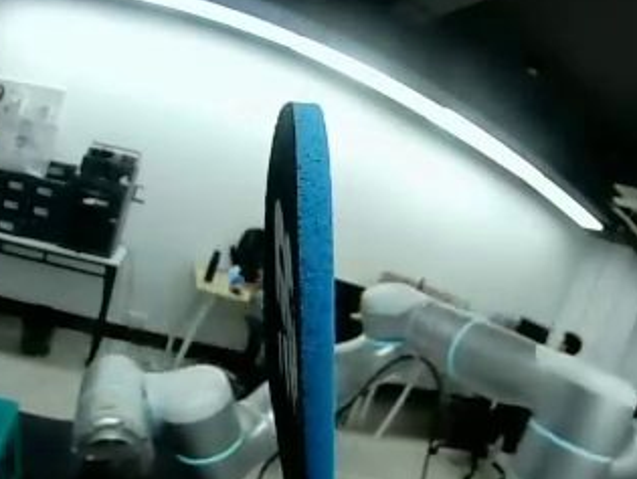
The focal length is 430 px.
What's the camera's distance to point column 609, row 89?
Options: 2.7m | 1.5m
2.7m
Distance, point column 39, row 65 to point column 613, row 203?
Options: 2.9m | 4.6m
4.6m
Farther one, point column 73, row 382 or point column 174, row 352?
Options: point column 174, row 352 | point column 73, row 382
point column 174, row 352
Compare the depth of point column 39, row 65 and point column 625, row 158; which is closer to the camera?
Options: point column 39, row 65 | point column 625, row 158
point column 39, row 65
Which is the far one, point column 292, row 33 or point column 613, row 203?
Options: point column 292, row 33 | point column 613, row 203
point column 613, row 203
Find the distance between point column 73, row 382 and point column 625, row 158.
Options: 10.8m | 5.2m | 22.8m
5.2m
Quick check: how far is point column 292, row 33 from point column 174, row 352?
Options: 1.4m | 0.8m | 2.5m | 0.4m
2.5m
